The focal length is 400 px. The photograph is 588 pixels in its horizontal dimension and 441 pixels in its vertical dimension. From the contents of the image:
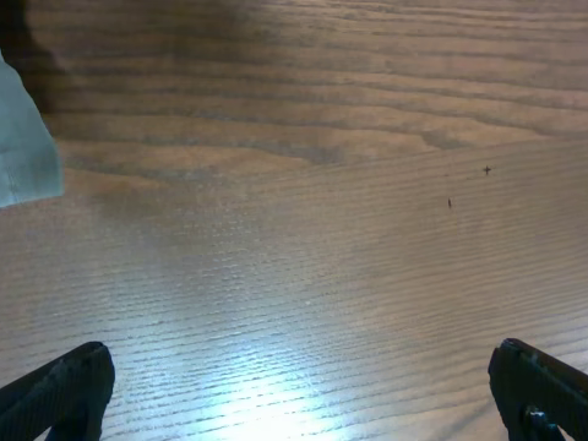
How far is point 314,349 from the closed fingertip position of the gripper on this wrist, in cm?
15.8

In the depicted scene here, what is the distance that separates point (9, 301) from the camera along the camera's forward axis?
203 millimetres

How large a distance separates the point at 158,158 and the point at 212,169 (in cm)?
2.9

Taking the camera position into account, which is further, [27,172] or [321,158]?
[321,158]

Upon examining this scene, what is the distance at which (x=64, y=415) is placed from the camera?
0.079 meters

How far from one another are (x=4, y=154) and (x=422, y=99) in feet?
0.748

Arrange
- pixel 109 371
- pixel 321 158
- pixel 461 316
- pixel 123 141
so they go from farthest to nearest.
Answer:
pixel 461 316, pixel 321 158, pixel 123 141, pixel 109 371

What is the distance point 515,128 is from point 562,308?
142 mm

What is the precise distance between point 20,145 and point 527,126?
11.96 inches

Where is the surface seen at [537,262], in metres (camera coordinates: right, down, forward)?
(0.179, 0.031, 0.287)

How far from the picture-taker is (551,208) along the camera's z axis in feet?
0.950

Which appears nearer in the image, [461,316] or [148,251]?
[148,251]

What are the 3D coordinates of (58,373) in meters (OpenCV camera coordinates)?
(-0.045, 0.029, 0.076)

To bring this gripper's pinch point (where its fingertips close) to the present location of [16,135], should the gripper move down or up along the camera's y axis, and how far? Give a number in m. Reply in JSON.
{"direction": "up", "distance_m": 0.066}

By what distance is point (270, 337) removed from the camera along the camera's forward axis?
0.238m

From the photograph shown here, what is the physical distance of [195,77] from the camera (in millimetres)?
223

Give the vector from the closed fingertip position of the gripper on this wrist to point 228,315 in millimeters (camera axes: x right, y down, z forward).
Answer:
(-39, 21, 136)

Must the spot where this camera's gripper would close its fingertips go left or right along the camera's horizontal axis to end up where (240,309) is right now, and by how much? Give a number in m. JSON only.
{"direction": "left", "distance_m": 0.032}

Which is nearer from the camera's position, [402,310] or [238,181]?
[238,181]

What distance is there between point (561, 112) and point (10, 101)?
1.113 feet

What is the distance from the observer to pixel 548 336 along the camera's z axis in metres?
0.292

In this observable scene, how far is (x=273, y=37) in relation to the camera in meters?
0.234

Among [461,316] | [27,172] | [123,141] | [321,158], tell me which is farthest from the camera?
[461,316]

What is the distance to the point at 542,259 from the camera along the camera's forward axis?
0.947ft

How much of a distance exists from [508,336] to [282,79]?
0.782 feet

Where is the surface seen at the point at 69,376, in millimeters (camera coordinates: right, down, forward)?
(-45, 31, 79)

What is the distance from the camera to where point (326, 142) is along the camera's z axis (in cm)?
24.4
